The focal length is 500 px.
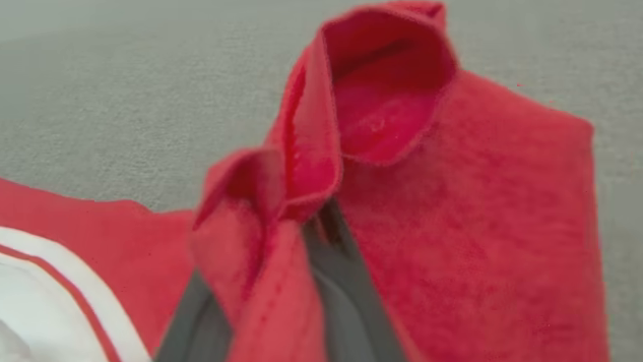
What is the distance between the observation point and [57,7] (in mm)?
770

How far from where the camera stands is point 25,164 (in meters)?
0.283

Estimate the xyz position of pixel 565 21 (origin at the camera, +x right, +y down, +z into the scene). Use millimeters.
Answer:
(130, -86, 268)

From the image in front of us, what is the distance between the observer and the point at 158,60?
1.116 ft

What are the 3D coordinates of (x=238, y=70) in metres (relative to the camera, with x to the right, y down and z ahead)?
(-0.052, -0.069, 0.301)

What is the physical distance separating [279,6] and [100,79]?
142 mm

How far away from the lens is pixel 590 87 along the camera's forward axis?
0.225 metres

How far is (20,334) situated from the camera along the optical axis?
0.167 meters

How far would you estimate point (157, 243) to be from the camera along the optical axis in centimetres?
19.9

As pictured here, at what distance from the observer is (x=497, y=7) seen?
29.2cm

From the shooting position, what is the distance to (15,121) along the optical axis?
324 millimetres

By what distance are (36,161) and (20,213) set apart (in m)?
0.067

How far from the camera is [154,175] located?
0.246 m

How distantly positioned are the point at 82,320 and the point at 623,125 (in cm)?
22.1

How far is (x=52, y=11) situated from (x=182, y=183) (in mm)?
720

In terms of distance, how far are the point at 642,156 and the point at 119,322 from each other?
0.663 ft

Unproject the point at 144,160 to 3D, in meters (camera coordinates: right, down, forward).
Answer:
(-0.094, -0.012, 0.258)
